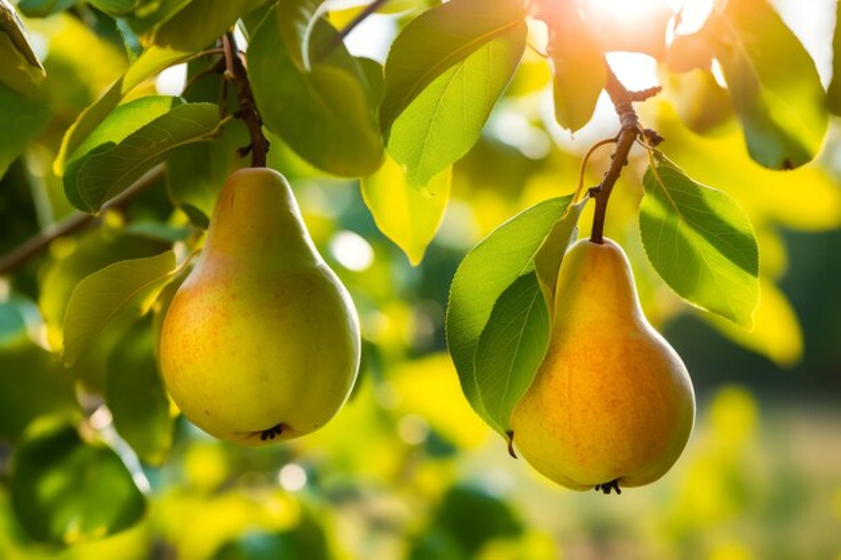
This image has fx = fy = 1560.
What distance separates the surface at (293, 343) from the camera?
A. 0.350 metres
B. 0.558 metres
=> B.
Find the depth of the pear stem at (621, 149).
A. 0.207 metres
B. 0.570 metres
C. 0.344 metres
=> B.
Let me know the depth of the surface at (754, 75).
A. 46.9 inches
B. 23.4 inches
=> B.
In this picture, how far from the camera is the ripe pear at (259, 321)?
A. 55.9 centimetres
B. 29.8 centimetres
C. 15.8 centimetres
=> A.
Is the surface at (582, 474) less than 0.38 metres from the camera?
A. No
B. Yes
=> A.
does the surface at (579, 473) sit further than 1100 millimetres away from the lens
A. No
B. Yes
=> A.
